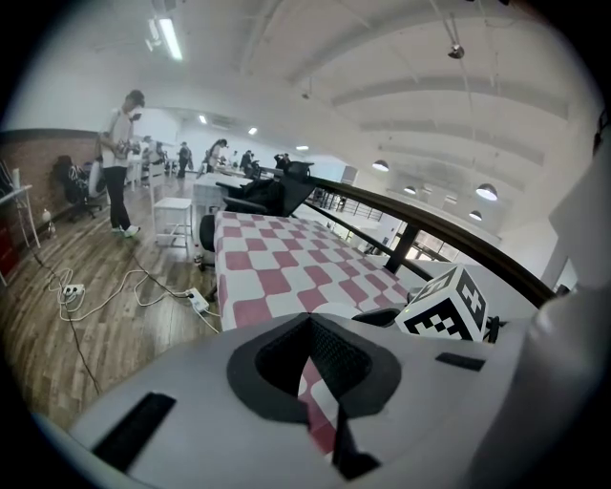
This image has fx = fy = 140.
the spot at (337, 112) camera depth (centimetres)	336
the spot at (295, 196) to the spot at (392, 289) straight line (centimetres)	86
camera-to-spot at (295, 196) distance (centimetres)	103
distance from camera to the spot at (217, 183) (centimetres)	101
